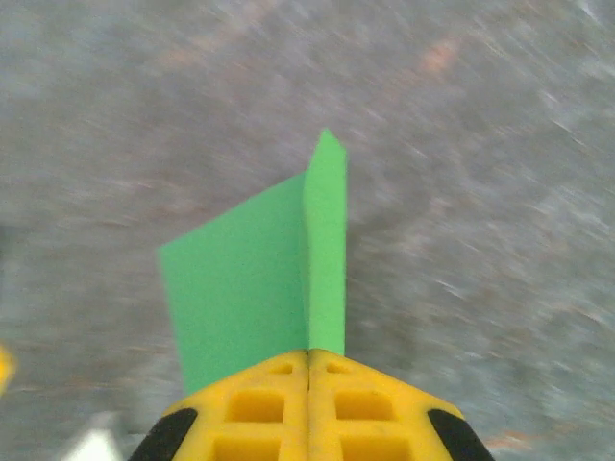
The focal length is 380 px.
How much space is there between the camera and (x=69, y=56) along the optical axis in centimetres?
28.1

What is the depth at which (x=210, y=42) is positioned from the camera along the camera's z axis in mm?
233

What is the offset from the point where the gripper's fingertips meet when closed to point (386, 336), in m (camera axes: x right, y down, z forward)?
(0.033, 0.013, 0.072)

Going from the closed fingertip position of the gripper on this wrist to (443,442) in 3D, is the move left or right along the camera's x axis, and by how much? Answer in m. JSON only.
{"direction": "right", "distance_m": 0.019}

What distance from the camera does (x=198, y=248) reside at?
0.676ft

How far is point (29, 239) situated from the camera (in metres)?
0.260

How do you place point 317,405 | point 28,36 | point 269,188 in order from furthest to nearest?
point 28,36
point 269,188
point 317,405

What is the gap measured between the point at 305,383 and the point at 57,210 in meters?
0.255

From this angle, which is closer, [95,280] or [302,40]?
[302,40]

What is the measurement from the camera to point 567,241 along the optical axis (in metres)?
0.147

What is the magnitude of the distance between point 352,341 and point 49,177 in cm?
24.2

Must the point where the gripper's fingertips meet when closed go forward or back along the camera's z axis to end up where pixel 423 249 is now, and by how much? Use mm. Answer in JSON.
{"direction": "forward", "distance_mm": 73}

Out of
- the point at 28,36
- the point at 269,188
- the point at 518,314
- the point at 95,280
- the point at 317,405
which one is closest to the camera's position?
the point at 317,405

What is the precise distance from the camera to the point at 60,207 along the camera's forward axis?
0.255 m

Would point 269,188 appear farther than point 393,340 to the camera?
Yes

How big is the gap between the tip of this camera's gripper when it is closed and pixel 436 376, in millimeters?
85

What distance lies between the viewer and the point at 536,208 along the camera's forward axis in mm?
153

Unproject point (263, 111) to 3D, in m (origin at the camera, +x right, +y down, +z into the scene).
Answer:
(-0.027, -0.064, 0.209)

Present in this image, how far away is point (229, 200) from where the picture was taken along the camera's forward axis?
0.207 metres

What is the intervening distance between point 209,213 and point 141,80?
0.114m

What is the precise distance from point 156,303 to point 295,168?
0.359 feet

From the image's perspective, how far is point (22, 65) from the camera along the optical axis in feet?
0.987

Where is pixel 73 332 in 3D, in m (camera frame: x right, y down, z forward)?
(-0.147, 0.065, 0.230)

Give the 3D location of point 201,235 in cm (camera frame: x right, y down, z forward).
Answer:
(-6.1, 0.5, 20.8)

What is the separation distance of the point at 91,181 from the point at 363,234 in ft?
0.617

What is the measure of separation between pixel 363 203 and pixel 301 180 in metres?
0.035
